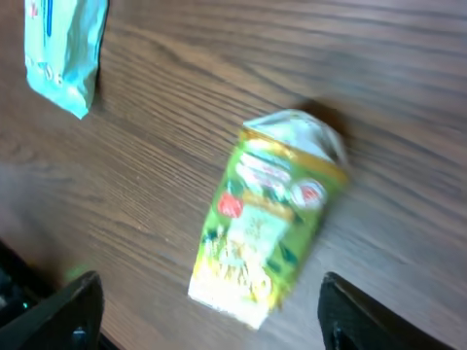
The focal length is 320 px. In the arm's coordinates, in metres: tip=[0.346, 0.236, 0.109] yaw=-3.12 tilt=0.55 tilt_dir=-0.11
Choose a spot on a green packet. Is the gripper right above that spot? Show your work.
Green packet: pixel (284, 178)
Spot straight below the gripper: (283, 205)
Error right in the image ~ -0.001 m
Error up in the image ~ 0.014 m
Image right, in the arm's axes = (cos(yaw), sin(yaw)) = (cos(-3.12), sin(-3.12)) = (-1.000, -0.022)
Image up, in the arm's axes = (-sin(yaw), cos(yaw)) = (0.022, -1.000)
Move = error right * image right + error up * image up = -0.001 * (-1.000, -0.022) + 0.014 * (0.022, -1.000) = (0.001, -0.014) m
Goal = tip + move = (0.346, 0.236) + (0.001, -0.014) = (0.347, 0.222) m
Distance to move = sqrt(0.001**2 + (-0.014)**2) = 0.014 m
Lined up (within 0.02 m)? 0.014 < 0.02, so yes
